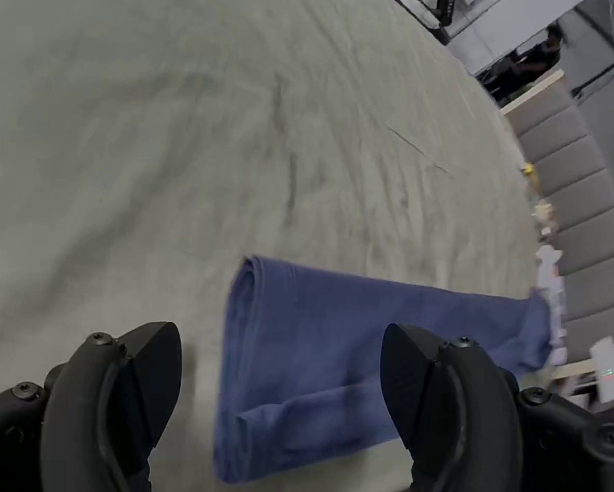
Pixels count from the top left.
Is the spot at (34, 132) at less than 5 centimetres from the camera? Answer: No.
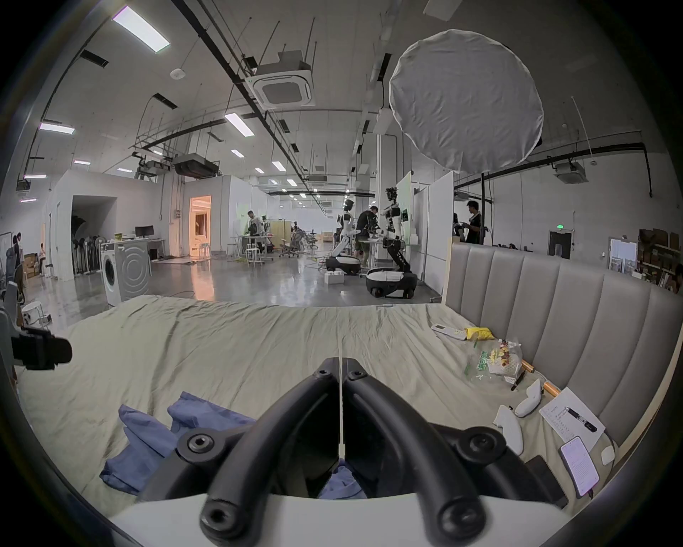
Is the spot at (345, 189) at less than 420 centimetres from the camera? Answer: No.
